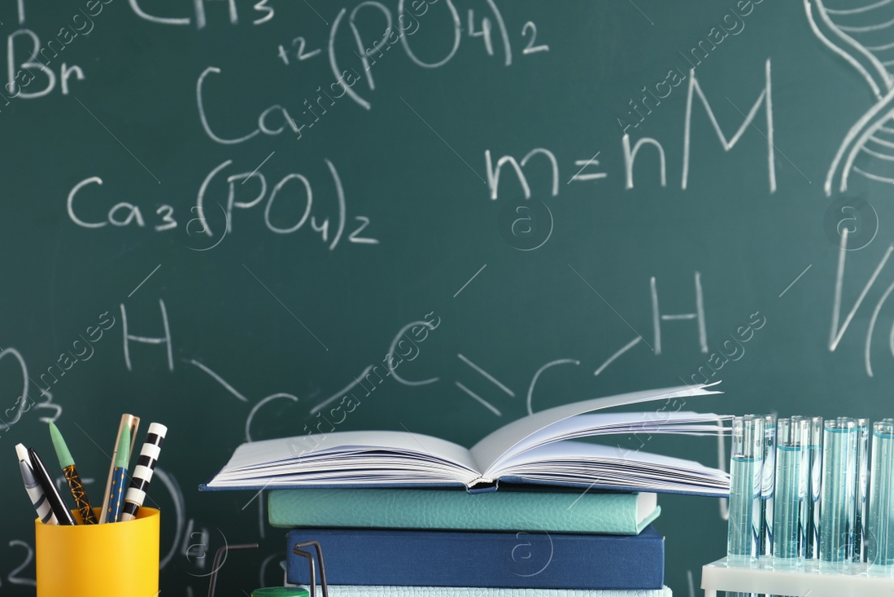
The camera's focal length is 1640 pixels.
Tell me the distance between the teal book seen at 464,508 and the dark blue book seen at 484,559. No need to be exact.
3 cm

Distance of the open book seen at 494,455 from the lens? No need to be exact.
91 cm

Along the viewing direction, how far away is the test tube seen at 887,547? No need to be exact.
83 cm

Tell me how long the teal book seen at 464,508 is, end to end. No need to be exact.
22 cm

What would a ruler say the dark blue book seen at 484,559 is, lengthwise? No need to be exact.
21 cm

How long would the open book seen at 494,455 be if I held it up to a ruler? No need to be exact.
29 cm

